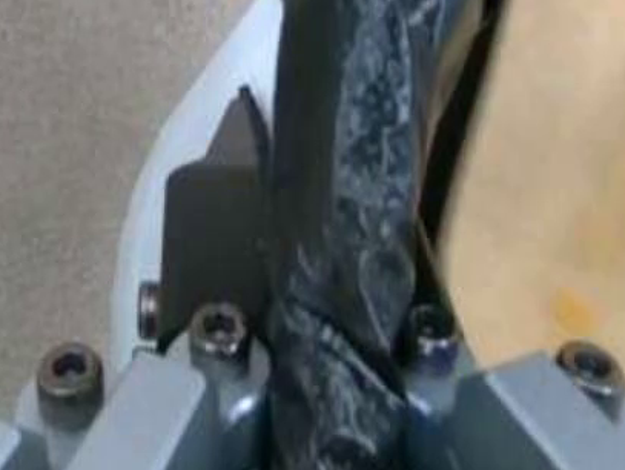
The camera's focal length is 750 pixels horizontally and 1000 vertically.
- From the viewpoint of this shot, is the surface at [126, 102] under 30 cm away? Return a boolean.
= False
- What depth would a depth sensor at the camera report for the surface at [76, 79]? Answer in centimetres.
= 43.7
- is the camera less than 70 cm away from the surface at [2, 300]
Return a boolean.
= True
